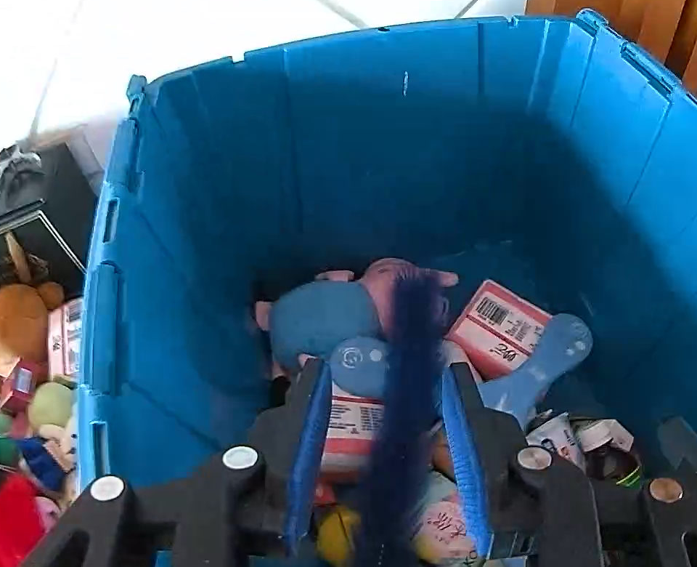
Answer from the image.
- Pixel (x=262, y=328) is how far from the camera (metres)?
- About 0.426 metres.
- How far is pixel (x=292, y=461) from where the picture was taken (metres)?
- Estimated at 0.084 metres.
- Give me the range from the camera to pixel (x=670, y=358). Answer in metres.
- About 0.296 metres.
